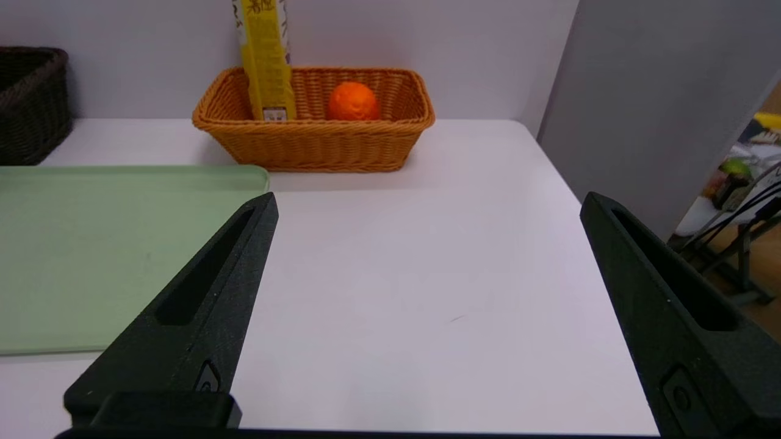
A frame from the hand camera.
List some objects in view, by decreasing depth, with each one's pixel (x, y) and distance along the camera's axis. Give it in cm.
orange fruit: [349, 100], 52.5 cm
dark brown wicker basket: [35, 116], 50.1 cm
brown wicker basket: [310, 142], 48.4 cm
yellow box: [261, 25], 46.2 cm
green tray: [83, 250], 39.6 cm

